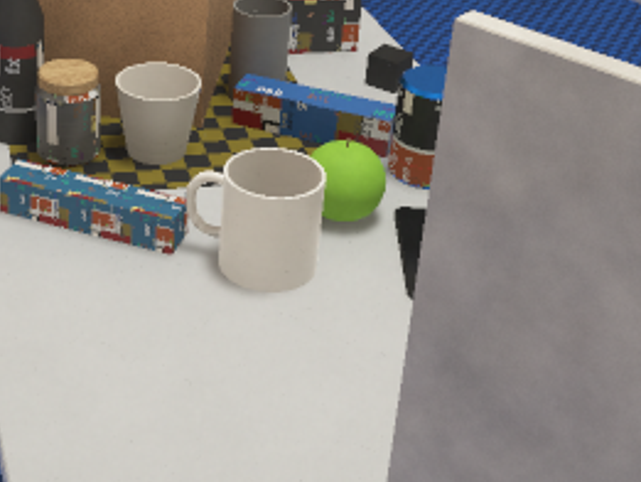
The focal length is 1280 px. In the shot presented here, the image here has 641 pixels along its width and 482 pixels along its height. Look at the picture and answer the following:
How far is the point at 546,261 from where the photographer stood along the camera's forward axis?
584 mm

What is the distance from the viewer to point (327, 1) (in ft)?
5.145

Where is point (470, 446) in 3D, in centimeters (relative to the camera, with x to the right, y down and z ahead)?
(7.3, 10.0, 65.8)

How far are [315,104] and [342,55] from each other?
0.792ft

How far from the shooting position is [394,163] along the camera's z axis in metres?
1.349

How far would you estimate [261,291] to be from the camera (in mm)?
1165

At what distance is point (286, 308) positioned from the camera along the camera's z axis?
45.18 inches

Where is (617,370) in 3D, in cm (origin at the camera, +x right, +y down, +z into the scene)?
(12.8, 5.5, 58.4)

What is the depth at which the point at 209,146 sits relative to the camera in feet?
4.525

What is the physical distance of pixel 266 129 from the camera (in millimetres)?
1416

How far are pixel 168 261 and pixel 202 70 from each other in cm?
27.5

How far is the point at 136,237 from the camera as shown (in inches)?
47.18
